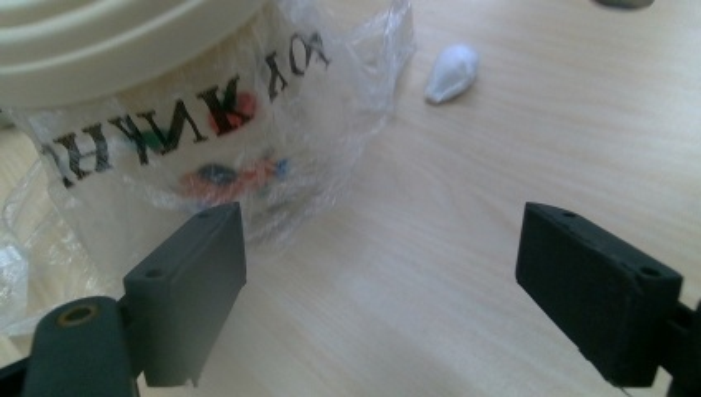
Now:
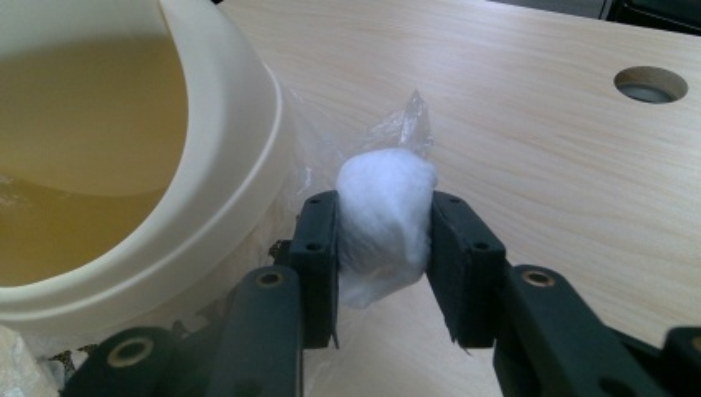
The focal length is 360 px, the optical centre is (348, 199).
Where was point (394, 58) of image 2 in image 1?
out of view
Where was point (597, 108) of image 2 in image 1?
[572, 16]
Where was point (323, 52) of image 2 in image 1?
out of view
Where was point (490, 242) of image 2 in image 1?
on the gripper
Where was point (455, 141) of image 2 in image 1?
[438, 46]
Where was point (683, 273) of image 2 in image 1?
[643, 143]
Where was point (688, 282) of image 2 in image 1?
[647, 149]
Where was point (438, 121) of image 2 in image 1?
[422, 30]
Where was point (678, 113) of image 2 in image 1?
[646, 18]
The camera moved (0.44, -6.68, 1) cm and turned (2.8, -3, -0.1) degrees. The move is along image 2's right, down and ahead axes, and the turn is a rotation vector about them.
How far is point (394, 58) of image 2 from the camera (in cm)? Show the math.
Same point in image 1: out of view, so can't triangulate
Depth by eye ≈ 38.2 cm
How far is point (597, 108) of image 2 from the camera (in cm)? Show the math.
Same point in image 1: (572, 16)
Lens distortion: small
Without the rotation = (572, 16) rotated by (-2.8, 3, 0.1) degrees = (594, 32)
Shift in y = 32 - 108 = -76 px
Pixels from centre = 32 - 199 = -167 px
Depth = (focal length × move down - pixels from centre × move ahead) / shift = (360 × (-6.68) - (-167) × 1) / (-76) = (-2404.8 - (-167)) / (-76) = -2237.8 / (-76) = 29.4 cm
